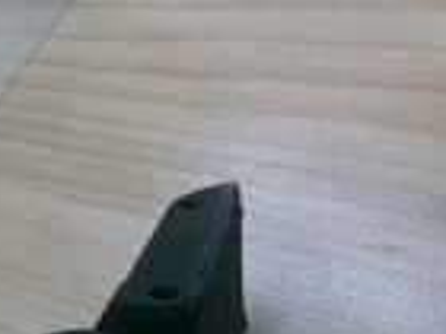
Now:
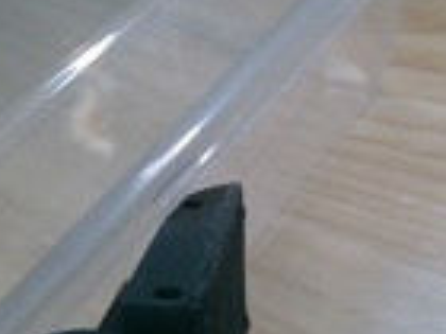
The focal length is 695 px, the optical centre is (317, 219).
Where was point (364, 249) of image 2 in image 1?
[25, 191]
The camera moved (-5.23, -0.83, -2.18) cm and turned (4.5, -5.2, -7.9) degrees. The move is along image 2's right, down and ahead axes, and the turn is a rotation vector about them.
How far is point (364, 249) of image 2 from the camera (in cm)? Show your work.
Same point in image 1: (25, 191)
Lens distortion: small
Corrected for the turn = (25, 191) rotated by (-4.5, 5.2, 7.9) degrees = (100, 211)
Disparity in x = 100 − 364 = -264 px
Pixels from centre = 100 − 317 = -217 px
Depth = (focal length × move right − pixels from centre × move ahead) / disparity = (695 × (-5.23) − (-217) × (-2.18)) / (-264) = (-3634.85 − 473.06) / (-264) = -4107.91 / (-264) = 15.6 cm
